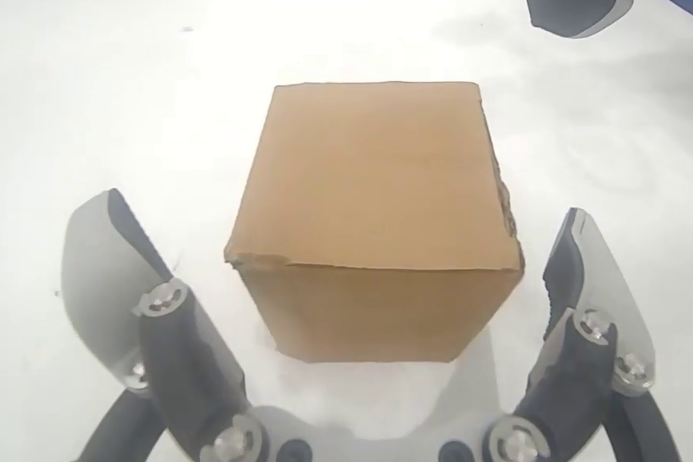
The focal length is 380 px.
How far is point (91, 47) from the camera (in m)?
0.299
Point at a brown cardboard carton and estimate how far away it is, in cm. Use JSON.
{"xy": [372, 243], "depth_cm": 10.4}
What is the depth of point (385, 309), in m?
0.118
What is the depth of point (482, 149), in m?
0.125
